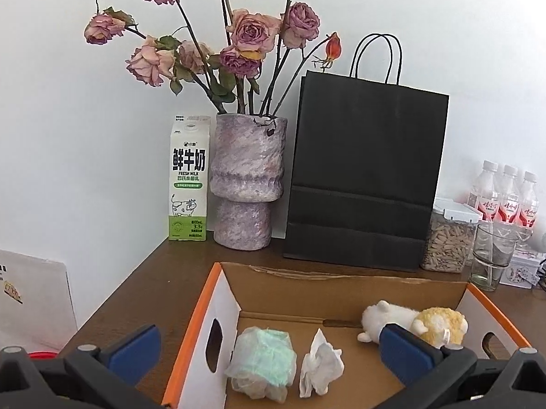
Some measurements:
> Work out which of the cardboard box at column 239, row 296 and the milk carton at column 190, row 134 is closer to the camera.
cardboard box
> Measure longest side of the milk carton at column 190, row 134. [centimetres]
23.4
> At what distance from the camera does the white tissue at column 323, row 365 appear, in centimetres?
27.2
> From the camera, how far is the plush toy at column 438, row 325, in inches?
11.2
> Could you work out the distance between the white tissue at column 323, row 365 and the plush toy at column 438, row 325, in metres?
0.115
